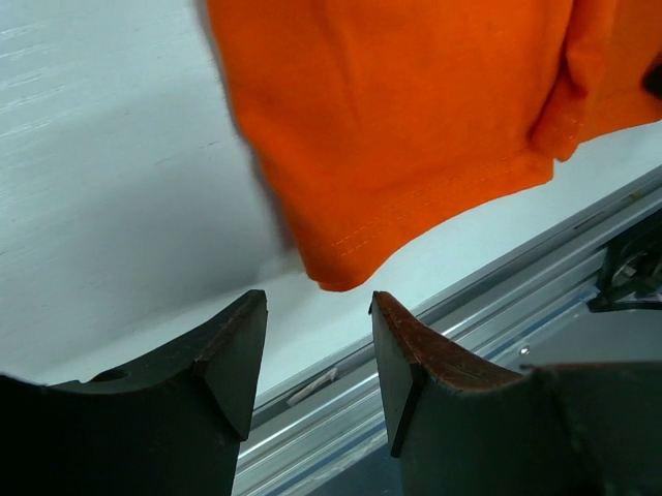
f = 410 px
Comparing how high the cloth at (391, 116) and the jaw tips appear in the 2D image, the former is higher.
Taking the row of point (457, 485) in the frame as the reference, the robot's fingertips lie above it.
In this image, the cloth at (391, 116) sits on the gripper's right.
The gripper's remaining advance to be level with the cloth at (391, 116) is 0.04 metres.
